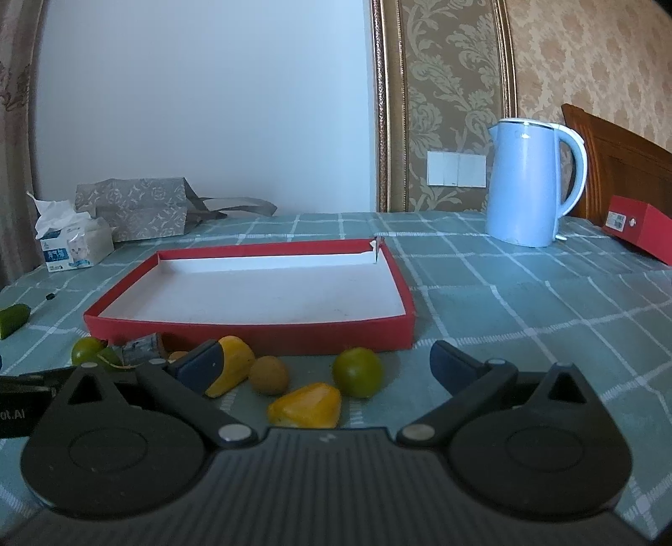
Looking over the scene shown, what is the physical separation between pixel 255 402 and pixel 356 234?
1.331 feet

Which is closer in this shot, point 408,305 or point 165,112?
point 408,305

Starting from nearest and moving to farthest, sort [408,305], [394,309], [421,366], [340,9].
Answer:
1. [421,366]
2. [408,305]
3. [394,309]
4. [340,9]

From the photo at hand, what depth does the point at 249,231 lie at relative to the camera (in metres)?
0.609

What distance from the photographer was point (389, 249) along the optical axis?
0.491 m

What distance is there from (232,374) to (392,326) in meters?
0.130

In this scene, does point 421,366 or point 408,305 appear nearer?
point 421,366

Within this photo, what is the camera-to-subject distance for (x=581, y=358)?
0.694 ft

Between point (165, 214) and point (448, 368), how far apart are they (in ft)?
2.006

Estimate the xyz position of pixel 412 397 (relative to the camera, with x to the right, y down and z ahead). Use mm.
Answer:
(62, 94, 205)

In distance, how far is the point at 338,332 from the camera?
9.56 inches

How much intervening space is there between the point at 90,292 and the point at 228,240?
26.6 cm

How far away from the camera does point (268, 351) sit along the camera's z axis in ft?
0.815

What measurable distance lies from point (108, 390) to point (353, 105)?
2.865 feet

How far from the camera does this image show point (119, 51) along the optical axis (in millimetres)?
672

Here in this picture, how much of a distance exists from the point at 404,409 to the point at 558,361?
0.156m

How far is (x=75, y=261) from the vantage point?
0.446 m

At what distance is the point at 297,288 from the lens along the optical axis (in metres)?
0.367

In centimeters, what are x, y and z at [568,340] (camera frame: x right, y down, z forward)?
(24.2, 7.5, 23.8)

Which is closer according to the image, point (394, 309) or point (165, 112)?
point (394, 309)

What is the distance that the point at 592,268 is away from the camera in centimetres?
38.7

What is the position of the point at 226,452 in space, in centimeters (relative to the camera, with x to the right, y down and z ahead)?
(-1.9, 3.5, 4.9)

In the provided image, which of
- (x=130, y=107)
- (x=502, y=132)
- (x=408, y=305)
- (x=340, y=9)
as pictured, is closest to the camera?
(x=408, y=305)
